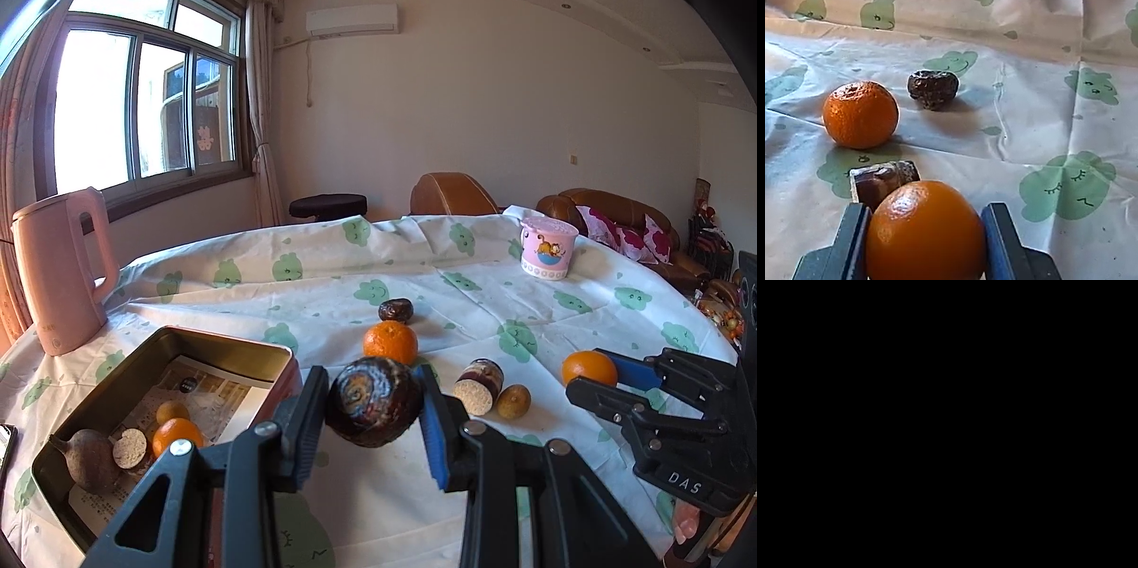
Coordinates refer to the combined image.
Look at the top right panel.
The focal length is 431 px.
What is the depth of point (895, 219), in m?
0.107
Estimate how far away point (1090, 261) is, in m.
0.175
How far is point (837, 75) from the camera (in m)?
0.358
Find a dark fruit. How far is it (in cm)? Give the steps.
Pixel: (933, 89)
Edges: (907, 87), (957, 92)
Size in the image = sqrt((957 - 907)^2 + (92 - 87)^2) = 50 px
Actual size: about 3.6 cm
Depth = focal length * actual size / size in the image = 431 * 3.6 / 50 = 31.0 cm
